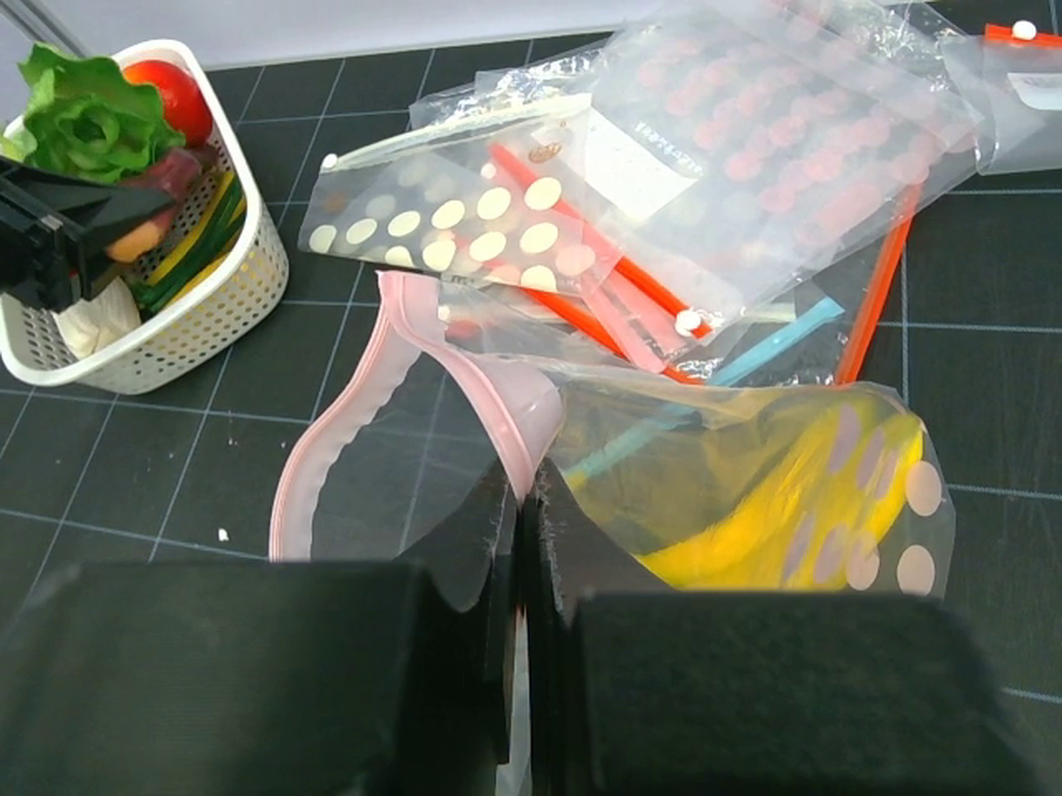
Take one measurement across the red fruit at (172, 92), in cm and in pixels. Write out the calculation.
Real size: about 8.3 cm
Edge pixels: (144, 62), (209, 133)
Size in the image = sqrt((209 - 144)^2 + (133 - 62)^2) = 96 px
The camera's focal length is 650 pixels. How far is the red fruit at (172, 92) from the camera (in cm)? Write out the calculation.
Depth = focal length * real size / size in the image = 650 * 8.3 / 96 = 56.2 cm
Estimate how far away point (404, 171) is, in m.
0.582
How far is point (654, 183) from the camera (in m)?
0.499
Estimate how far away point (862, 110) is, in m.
0.471
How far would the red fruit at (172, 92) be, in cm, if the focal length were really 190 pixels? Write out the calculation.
Depth = focal length * real size / size in the image = 190 * 8.3 / 96 = 16.4 cm
